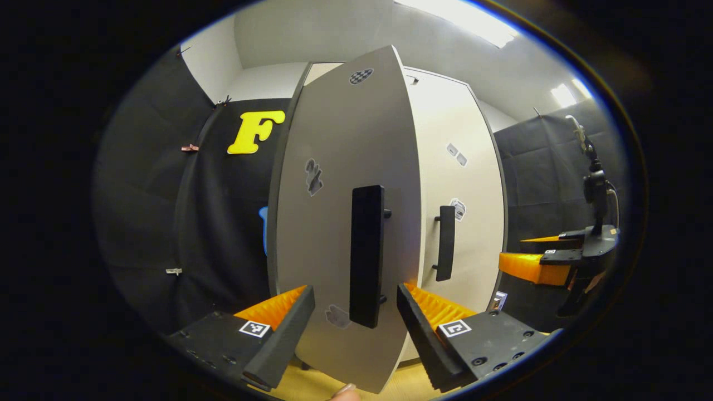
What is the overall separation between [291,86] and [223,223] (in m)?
1.161

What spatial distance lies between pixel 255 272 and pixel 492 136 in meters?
1.055

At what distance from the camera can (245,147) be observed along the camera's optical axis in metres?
0.741

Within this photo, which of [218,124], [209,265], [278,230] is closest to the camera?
[278,230]

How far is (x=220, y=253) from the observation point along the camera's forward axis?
645mm

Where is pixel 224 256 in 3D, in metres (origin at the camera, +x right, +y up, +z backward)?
(-0.625, -0.292, -0.651)

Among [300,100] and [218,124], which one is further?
[218,124]

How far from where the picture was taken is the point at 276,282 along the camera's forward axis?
0.891 feet

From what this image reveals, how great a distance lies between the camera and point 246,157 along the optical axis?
739mm

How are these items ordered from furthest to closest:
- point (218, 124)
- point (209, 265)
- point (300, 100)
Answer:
point (218, 124) > point (209, 265) > point (300, 100)

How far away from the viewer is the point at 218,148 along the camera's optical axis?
2.279 feet

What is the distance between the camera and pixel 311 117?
285 millimetres

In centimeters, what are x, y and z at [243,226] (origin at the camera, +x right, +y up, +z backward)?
(-51.2, -12.3, -69.8)

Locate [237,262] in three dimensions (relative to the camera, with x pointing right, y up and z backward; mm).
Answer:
(-554, -320, -664)

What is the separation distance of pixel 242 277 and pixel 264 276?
125 millimetres

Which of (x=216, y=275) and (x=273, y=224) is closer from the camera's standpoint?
(x=273, y=224)

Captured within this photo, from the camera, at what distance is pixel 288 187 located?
0.934 ft

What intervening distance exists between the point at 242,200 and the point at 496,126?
8.430ft

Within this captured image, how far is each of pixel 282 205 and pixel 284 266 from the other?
11.8cm

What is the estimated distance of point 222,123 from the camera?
0.714 meters

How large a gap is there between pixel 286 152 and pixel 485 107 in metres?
2.522

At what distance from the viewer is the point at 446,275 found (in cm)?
20.0
